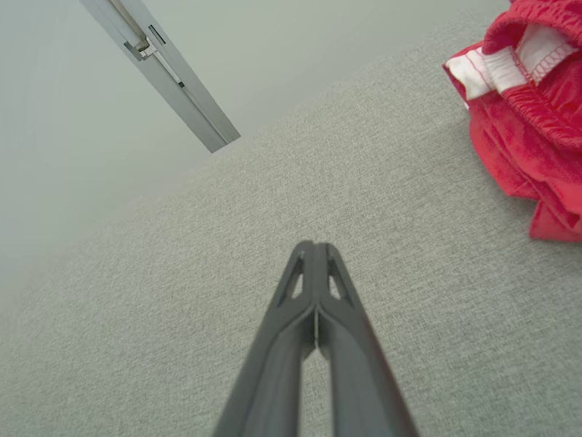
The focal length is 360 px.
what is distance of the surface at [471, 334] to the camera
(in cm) 14.8 centimeters
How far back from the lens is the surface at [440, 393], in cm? 14.1 centimeters
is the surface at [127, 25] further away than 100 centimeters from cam no
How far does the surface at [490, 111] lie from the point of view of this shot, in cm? 18.7 centimeters
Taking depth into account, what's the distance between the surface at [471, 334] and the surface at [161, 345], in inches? 7.3 inches
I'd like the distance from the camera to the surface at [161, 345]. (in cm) 23.7 centimeters
